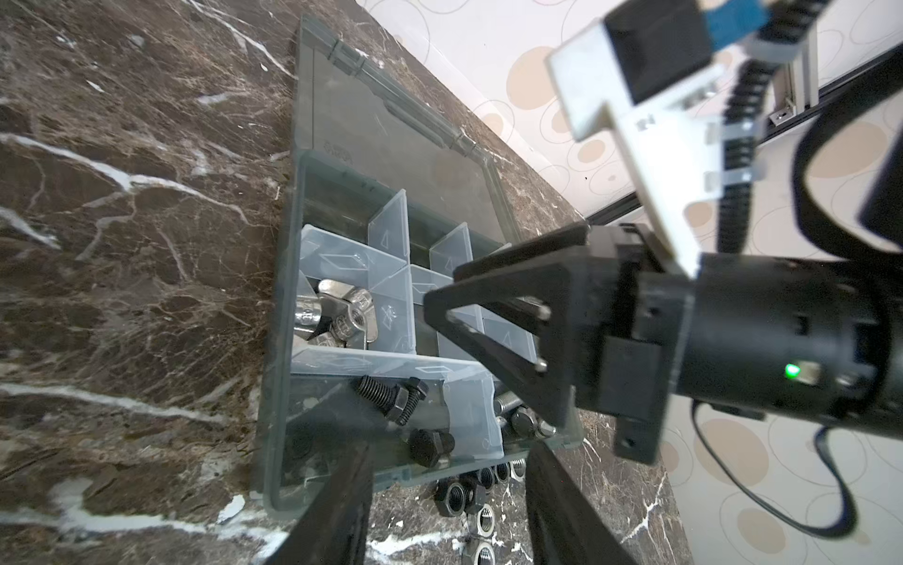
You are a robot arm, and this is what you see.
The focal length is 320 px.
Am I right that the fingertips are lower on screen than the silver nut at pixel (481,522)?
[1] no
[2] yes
[1]

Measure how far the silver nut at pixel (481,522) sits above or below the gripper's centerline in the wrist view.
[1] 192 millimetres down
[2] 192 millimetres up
[1]

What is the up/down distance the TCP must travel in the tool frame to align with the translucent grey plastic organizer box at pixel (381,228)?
7 millimetres up.

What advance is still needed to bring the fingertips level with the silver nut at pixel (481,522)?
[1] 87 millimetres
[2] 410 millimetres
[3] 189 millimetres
[1]

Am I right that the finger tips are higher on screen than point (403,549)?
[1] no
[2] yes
[2]

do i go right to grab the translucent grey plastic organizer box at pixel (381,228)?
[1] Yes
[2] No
[2]

